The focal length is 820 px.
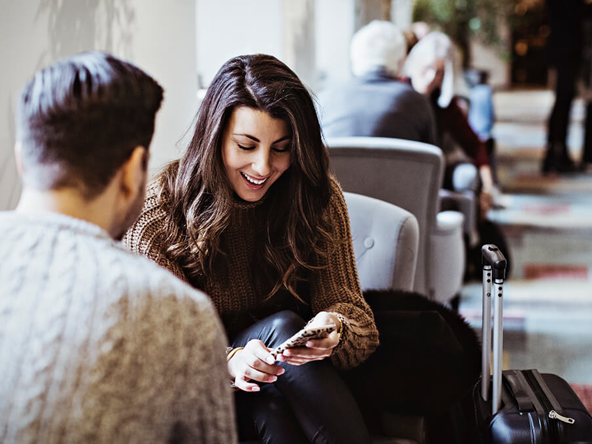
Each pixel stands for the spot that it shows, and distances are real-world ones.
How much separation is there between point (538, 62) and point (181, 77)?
19053mm

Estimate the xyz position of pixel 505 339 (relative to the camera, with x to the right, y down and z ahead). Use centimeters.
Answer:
(92, 52, 361)

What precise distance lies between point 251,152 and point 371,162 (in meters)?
1.08

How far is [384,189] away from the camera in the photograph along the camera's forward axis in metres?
2.91

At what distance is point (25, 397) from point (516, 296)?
3693 millimetres

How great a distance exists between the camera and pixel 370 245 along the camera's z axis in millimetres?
2295

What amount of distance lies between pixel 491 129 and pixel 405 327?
4430 millimetres

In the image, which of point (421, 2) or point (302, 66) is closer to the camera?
point (302, 66)

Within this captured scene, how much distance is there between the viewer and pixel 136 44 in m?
2.74

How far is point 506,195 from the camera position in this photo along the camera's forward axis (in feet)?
22.9

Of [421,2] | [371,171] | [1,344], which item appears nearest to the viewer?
[1,344]

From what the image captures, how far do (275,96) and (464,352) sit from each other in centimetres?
75

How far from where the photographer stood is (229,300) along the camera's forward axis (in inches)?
74.6

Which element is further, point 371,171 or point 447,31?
point 447,31

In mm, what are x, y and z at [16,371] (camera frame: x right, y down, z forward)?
(-282, 151, 830)

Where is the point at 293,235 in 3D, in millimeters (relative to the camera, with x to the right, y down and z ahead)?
(-5, 30, 1898)

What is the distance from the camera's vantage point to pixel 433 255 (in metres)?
3.12

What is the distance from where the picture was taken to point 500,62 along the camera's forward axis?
1912 cm

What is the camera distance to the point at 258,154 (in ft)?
6.04

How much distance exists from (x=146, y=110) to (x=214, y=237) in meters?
0.86

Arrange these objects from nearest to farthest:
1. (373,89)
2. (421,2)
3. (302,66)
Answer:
(373,89) < (302,66) < (421,2)

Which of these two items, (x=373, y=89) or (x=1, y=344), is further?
(x=373, y=89)

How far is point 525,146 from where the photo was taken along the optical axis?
1007 centimetres
